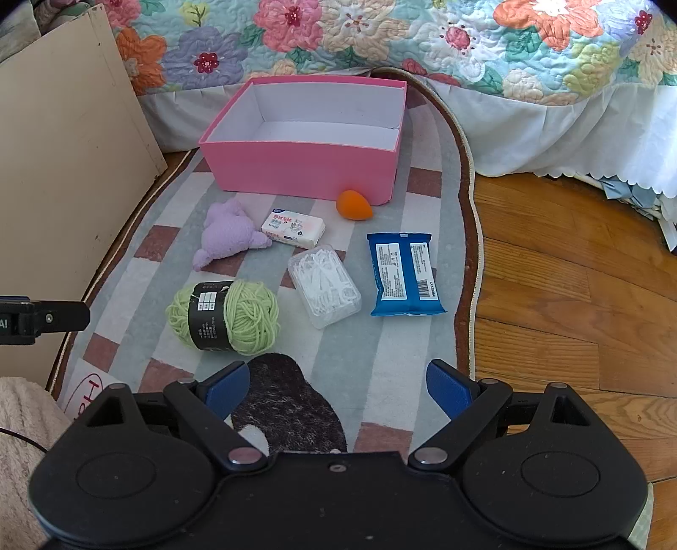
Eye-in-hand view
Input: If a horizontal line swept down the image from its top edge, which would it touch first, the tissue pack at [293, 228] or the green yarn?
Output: The tissue pack
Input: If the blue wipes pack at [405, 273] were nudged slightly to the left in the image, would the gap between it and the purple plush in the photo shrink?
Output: Yes
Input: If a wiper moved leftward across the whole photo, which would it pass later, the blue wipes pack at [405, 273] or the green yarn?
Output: The green yarn
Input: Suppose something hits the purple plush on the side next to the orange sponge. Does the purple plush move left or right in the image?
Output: Left
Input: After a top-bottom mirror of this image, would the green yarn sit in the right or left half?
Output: Left
